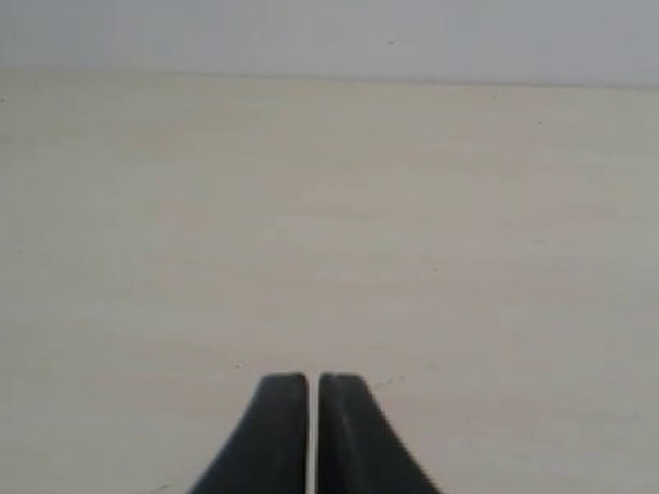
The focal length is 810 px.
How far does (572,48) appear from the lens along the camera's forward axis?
0.613 metres

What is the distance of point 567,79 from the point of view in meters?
0.629

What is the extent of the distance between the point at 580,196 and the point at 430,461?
232mm

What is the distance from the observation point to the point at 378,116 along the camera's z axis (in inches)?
23.71

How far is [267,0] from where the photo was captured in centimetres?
62.0

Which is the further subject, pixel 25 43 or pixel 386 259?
pixel 25 43

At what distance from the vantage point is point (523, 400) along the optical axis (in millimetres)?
364

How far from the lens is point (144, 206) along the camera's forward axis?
1.651ft

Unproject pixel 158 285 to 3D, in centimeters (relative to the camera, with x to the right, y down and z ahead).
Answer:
(-9.2, 2.1, 43.8)

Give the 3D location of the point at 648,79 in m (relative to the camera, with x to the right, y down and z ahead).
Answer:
(0.242, -0.127, 0.622)

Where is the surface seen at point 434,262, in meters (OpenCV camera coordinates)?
(0.058, 0.009, 0.450)

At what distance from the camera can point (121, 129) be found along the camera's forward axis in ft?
1.939

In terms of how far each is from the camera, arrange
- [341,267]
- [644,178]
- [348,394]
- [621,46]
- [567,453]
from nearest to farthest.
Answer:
[348,394], [567,453], [341,267], [644,178], [621,46]

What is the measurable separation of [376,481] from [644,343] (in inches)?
13.39

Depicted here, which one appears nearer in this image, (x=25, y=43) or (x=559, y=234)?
(x=559, y=234)

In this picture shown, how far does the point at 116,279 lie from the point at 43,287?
0.126 ft

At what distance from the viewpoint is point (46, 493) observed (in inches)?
12.92

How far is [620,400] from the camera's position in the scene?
1.194 feet

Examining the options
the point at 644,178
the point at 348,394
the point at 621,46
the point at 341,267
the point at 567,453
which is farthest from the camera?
the point at 621,46

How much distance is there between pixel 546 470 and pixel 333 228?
197 millimetres

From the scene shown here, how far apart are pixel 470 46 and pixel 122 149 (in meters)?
0.274

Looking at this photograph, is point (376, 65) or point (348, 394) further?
point (376, 65)

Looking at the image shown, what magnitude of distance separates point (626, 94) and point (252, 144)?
11.36 inches
